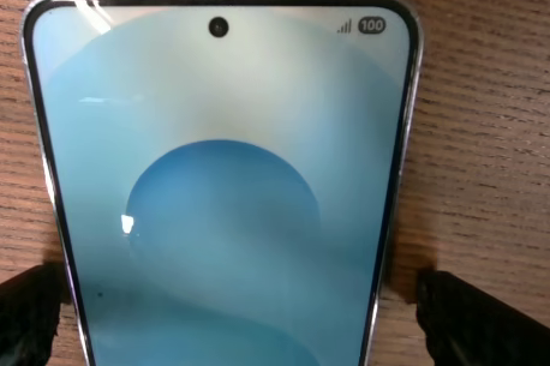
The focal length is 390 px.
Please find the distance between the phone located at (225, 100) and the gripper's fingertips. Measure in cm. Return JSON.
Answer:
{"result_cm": 4.9}
